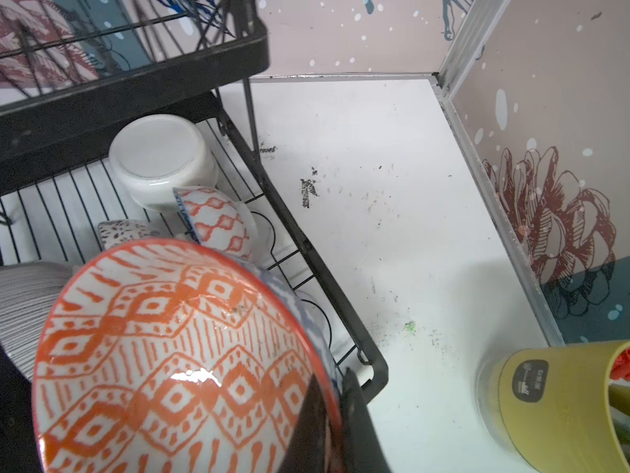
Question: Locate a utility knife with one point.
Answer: I can't see the utility knife here.

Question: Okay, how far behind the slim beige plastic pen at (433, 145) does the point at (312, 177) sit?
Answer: I can't tell, because I don't see any slim beige plastic pen.

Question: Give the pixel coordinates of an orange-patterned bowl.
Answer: (162, 359)

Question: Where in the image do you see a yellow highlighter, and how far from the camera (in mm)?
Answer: I can't spot any yellow highlighter.

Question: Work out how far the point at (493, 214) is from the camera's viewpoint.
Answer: It's about 418 mm away.

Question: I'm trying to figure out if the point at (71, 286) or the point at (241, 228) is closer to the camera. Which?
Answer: That would be the point at (71, 286).

